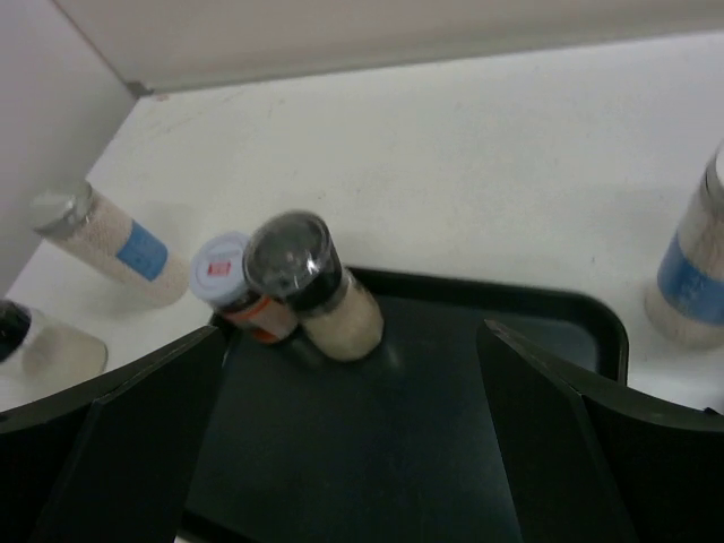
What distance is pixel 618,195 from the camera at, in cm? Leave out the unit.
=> 37.3
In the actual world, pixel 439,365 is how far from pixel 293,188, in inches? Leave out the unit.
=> 10.6
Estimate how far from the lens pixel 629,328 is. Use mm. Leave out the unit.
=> 319
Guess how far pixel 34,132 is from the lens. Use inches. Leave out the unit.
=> 26.0
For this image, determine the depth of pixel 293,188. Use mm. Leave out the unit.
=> 505
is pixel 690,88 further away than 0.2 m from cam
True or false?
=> true
